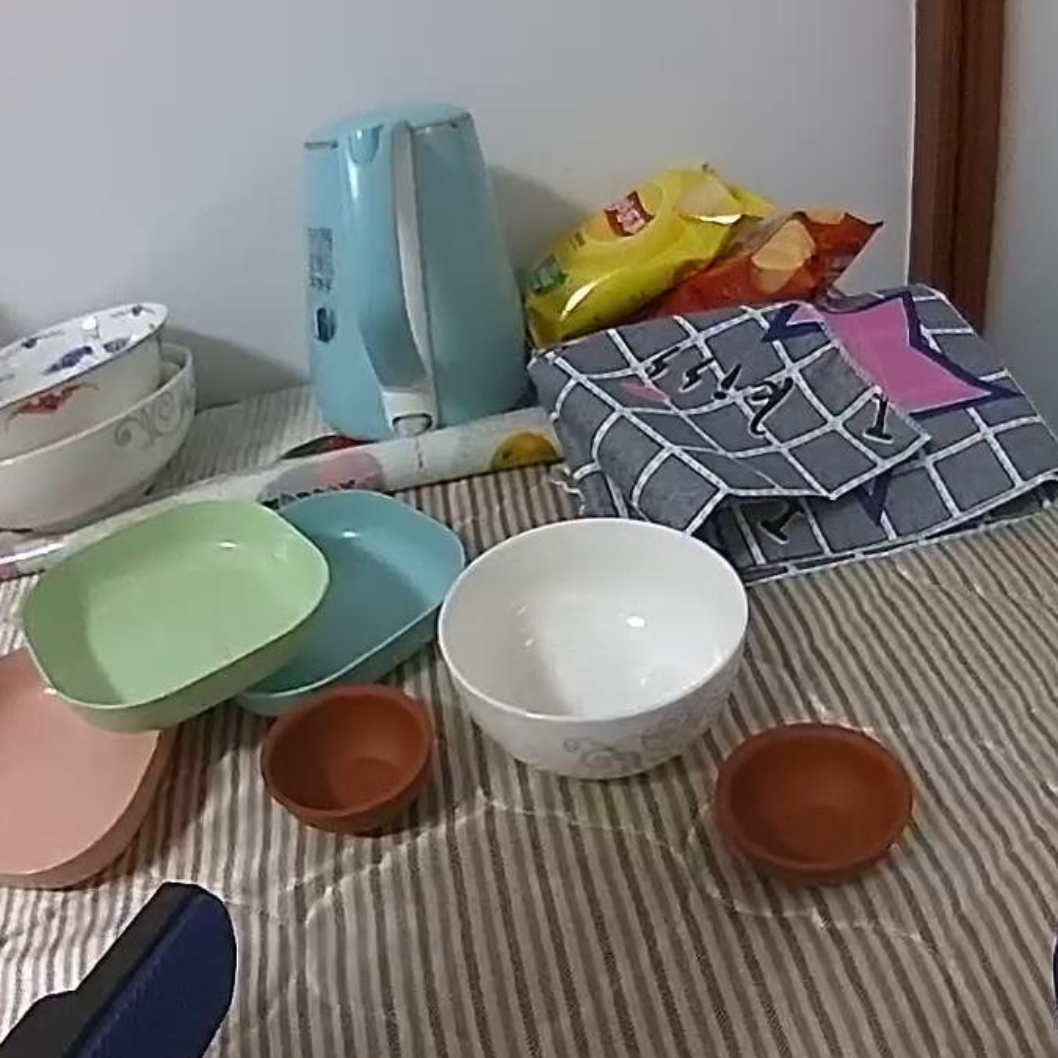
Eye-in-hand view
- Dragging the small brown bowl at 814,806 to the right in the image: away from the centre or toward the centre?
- away from the centre
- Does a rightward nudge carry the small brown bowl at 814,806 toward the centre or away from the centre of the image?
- away from the centre
